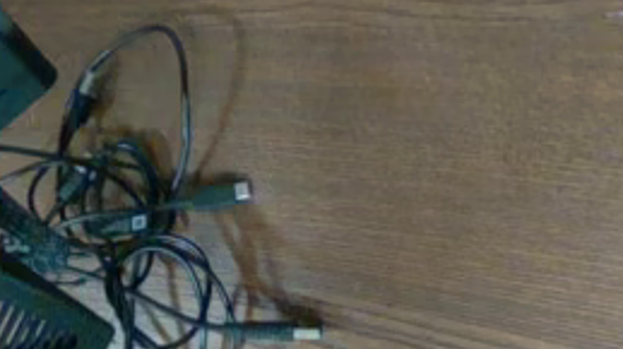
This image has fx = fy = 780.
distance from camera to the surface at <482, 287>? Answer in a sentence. It's 344mm away.
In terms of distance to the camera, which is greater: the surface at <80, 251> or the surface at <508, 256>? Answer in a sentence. The surface at <80, 251> is the farther one.
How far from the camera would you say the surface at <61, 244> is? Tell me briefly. 341mm or so.
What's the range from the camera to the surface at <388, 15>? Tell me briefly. Around 364mm.
